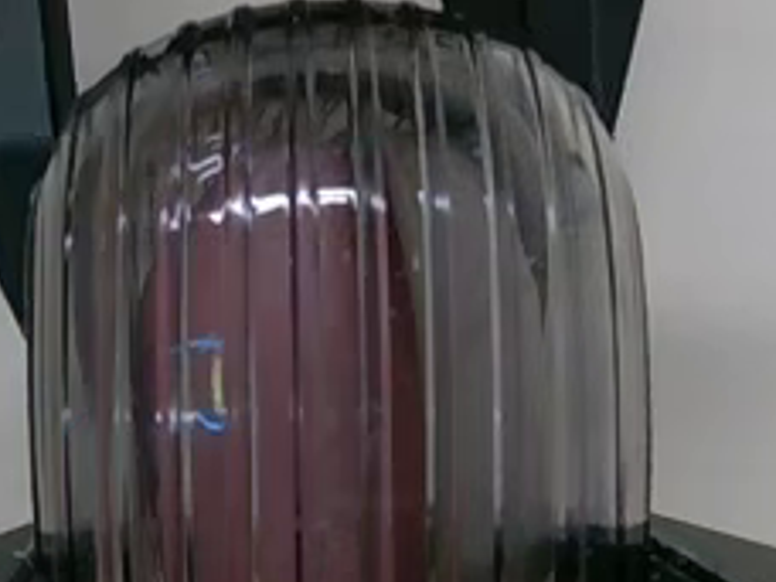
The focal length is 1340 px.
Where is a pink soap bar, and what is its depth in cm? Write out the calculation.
Location: (284, 464)
Edge pixels: (152, 457), (423, 435)
Size in pixels = sqrt((423 - 152)^2 + (457 - 435)^2) = 272 px
Real size: about 1.7 cm
Depth = focal length * real size / size in pixels = 1340 * 1.7 / 272 = 8.4 cm
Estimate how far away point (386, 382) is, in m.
0.080
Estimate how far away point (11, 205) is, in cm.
11.1
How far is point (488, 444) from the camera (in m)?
0.082
